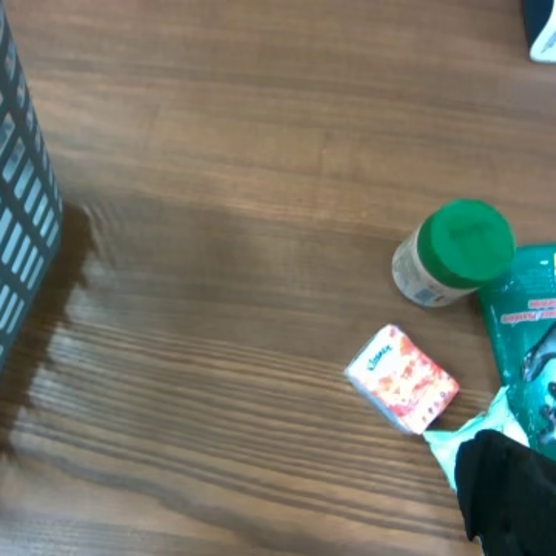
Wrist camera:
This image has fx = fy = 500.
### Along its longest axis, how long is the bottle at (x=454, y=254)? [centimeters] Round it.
A ruler laid along the bottle at (x=454, y=254) would read about 10 centimeters.

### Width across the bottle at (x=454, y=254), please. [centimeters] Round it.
The bottle at (x=454, y=254) measures 7 centimeters across.

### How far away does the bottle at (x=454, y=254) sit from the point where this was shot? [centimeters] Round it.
The camera is separated from the bottle at (x=454, y=254) by 37 centimeters.

